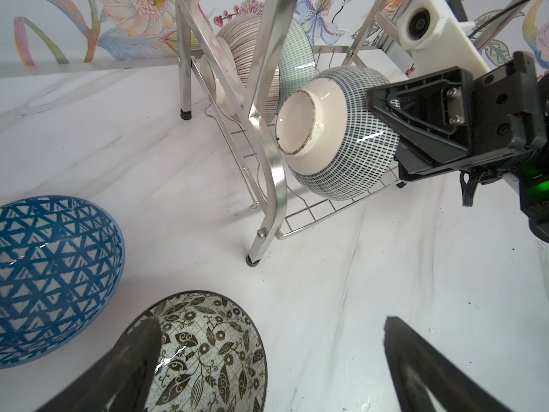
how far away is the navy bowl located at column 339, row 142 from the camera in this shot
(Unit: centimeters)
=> 17.2 centimeters
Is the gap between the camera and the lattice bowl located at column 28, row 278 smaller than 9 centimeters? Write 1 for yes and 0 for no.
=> 0
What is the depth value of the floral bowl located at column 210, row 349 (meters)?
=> 0.219 meters
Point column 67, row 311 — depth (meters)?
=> 0.202 meters
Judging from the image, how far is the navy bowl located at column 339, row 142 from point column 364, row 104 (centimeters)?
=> 3.0 centimeters
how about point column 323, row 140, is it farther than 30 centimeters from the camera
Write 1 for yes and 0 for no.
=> 0
